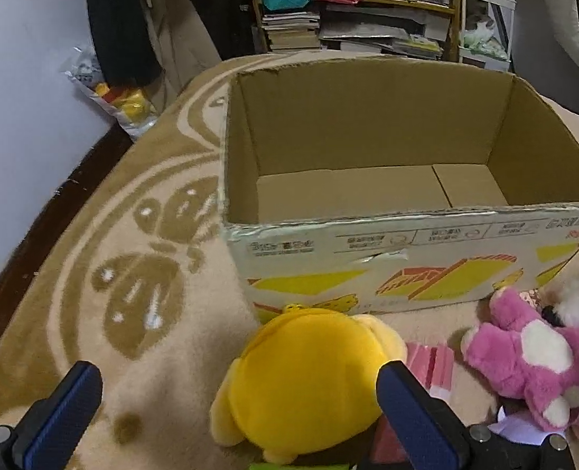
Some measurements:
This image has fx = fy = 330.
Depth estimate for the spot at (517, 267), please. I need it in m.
About 0.176 metres.
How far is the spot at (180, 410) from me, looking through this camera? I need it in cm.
About 17.9 centimetres.
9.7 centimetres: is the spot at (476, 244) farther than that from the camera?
Yes.
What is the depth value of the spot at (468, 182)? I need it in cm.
About 27.8 centimetres.
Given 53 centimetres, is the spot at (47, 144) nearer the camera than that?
No.
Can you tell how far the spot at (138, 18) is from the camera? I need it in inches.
About 30.1 inches.
